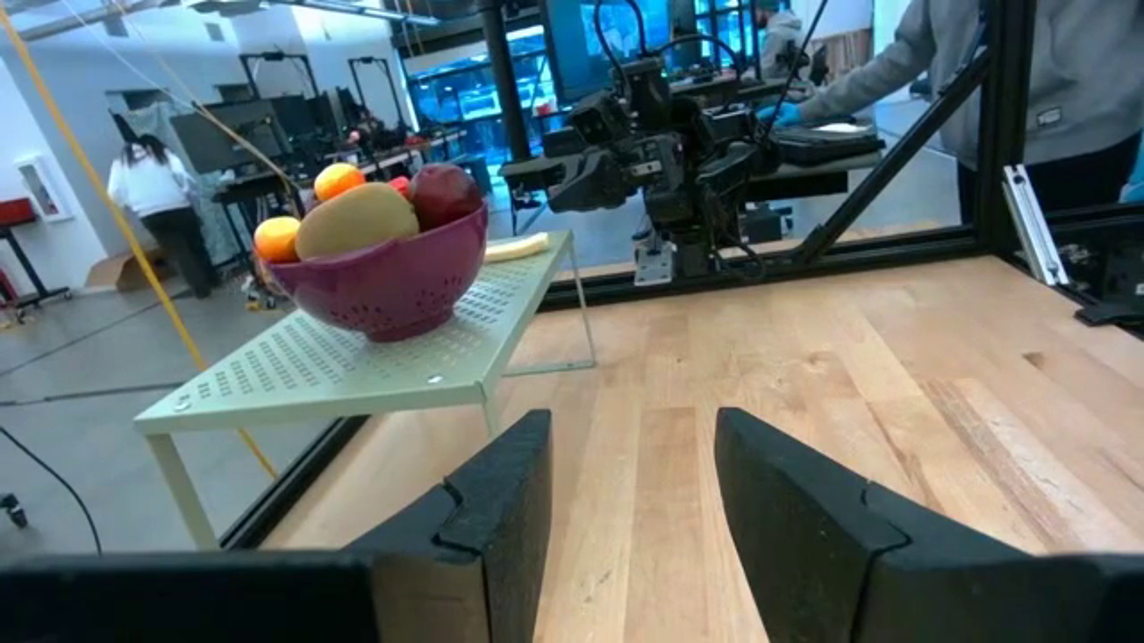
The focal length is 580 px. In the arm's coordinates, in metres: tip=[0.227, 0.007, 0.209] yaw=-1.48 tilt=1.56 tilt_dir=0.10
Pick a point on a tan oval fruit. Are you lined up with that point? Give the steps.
Tan oval fruit: pixel (358, 218)
Going straight down, the gripper lands: below the image
Error right in the image ≈ -0.132 m
Error up in the image ≈ 0.229 m
Image right, in the arm's axes = (cos(yaw), sin(yaw)) = (cos(-1.48), sin(-1.48)) = (0.091, -0.996)
Image up, in the arm's axes = (-sin(yaw), cos(yaw)) = (0.996, 0.091)
Move = error right × image right + error up × image up = -0.132 × (0.091, -0.996) + 0.229 × (0.996, 0.091) = (0.216, 0.152) m
New position = tip + move = (0.227, 0.007) + (0.216, 0.152) = (0.443, 0.159) m
Distance to move = √(0.216² + 0.152²) = 0.264 m
Lined up (within 0.02 m)? 0.264 ≥ 0.02, so no
